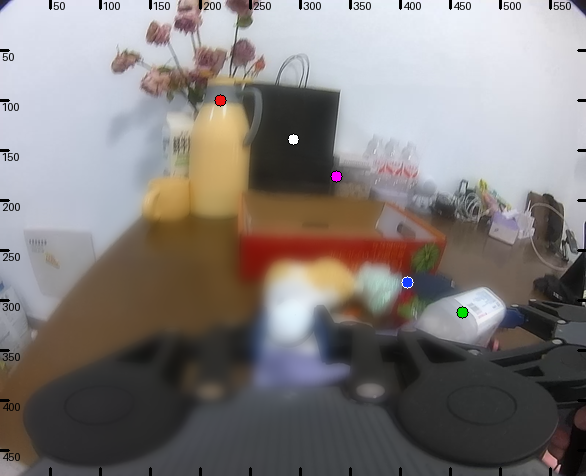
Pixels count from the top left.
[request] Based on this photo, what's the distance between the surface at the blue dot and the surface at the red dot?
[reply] 49.7 centimetres
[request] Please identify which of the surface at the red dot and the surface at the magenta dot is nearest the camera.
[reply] The surface at the red dot
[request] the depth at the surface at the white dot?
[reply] 68.0 centimetres
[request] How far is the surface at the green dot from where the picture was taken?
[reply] 15.8 centimetres
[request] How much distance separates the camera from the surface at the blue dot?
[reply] 34.8 centimetres
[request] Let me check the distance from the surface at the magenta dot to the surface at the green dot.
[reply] 61.6 centimetres
